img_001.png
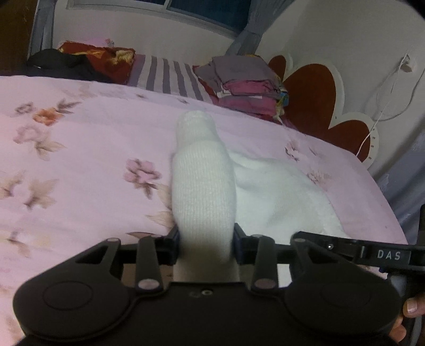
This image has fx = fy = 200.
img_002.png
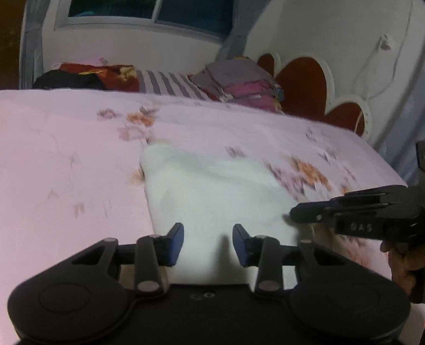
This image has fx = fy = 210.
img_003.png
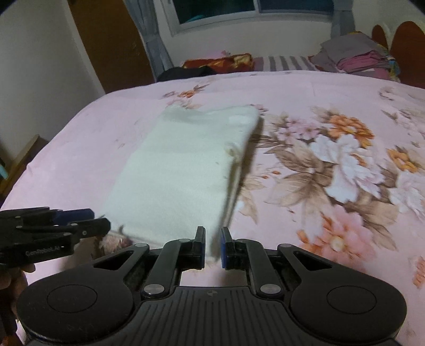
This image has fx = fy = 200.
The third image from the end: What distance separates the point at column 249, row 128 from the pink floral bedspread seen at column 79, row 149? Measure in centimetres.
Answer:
The actual distance between the point at column 249, row 128 and the pink floral bedspread seen at column 79, row 149 is close to 37.6cm.
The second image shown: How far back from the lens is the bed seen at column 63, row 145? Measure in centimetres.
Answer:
Seen from the camera, the bed seen at column 63, row 145 lies at a depth of 25.0cm.
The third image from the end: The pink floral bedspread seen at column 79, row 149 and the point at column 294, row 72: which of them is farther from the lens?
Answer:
In terms of distance to the camera, between the pink floral bedspread seen at column 79, row 149 and the point at column 294, row 72 the larger belongs to the point at column 294, row 72.
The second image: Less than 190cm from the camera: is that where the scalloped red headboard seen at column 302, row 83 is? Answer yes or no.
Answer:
yes
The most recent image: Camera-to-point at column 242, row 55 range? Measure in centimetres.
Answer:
The z-distance from the camera to the point at column 242, row 55 is 125.5cm.
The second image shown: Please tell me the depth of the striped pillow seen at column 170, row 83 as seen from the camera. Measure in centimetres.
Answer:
Looking through the camera, the striped pillow seen at column 170, row 83 is about 145.0cm away.
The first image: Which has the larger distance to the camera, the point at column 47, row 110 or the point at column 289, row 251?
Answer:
Checking the point at column 47, row 110 against the point at column 289, row 251, the farther from the camera turns out to be the point at column 47, row 110.
